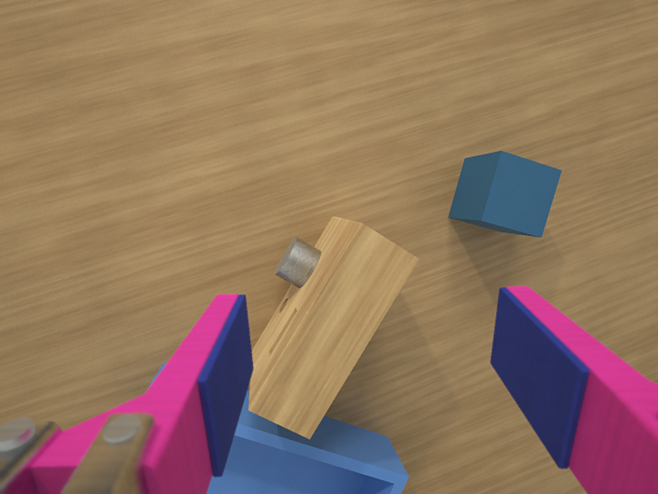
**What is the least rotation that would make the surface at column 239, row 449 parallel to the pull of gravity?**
approx. 90 deg

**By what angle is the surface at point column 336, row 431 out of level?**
approx. 90 deg

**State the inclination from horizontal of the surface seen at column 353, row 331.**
approx. 0 deg

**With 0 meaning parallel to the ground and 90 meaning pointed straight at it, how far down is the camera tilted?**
approx. 78 deg

